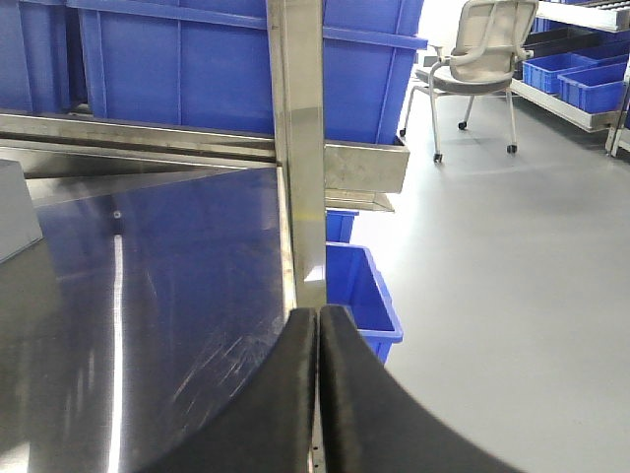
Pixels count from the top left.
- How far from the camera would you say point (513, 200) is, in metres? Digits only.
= 2.353
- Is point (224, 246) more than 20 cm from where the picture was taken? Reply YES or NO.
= YES
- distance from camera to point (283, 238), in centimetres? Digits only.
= 47.4
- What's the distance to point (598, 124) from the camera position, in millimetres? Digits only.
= 2872
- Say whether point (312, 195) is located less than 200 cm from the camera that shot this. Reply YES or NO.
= YES
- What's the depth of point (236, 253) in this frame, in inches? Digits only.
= 17.7
